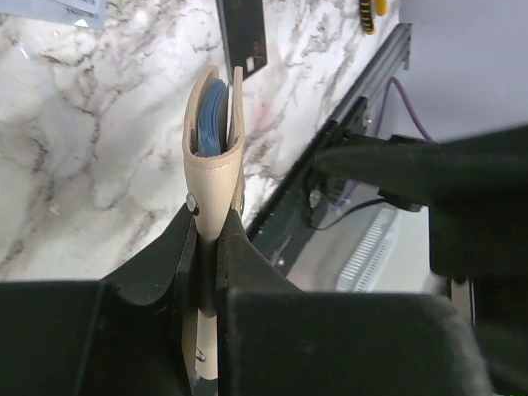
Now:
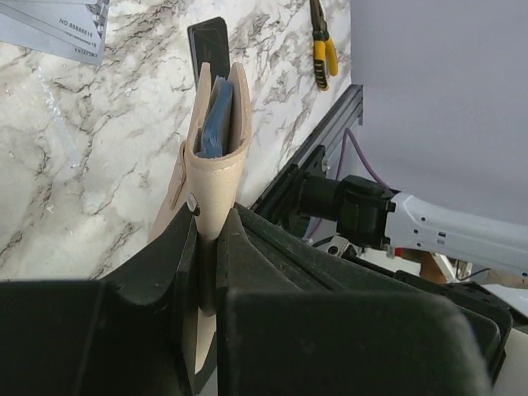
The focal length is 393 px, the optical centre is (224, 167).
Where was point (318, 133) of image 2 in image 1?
[360, 84]
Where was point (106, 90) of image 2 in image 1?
[112, 59]
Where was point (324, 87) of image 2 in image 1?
[370, 30]
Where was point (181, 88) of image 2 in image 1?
[205, 47]
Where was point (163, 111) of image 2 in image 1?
[184, 78]
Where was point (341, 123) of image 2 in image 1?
[385, 70]
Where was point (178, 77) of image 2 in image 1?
[201, 34]
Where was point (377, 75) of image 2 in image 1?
[430, 11]
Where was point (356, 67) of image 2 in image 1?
[405, 2]
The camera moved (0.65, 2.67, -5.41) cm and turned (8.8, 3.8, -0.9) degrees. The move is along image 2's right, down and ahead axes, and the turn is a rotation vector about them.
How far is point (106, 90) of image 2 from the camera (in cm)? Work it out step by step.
In image 1: (112, 59)
Lens distortion: small
Without the rotation = (112, 59) rotated by (-8.8, -3.8, 0.9) degrees = (88, 118)
Disparity in y = 118 - 90 = 28 px
Pixels from centre = 118 - 167 = -49 px
Depth = (focal length * move down - pixels from centre * move ahead) / disparity = (393 * 2.67 - (-49) * (-5.41)) / 28 = (1049.31 - 265.09) / 28 = 784.22 / 28 = 28.0 cm
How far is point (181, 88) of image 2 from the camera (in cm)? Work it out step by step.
In image 1: (205, 47)
Lens distortion: small
Without the rotation = (205, 47) rotated by (-8.8, -3.8, 0.9) degrees = (181, 110)
Disparity in y = 110 - 88 = 22 px
Pixels from centre = 110 - 167 = -57 px
Depth = (focal length * move down - pixels from centre * move ahead) / disparity = (393 * 2.67 - (-57) * (-5.41)) / 22 = (1049.31 - 308.37) / 22 = 740.94 / 22 = 33.7 cm
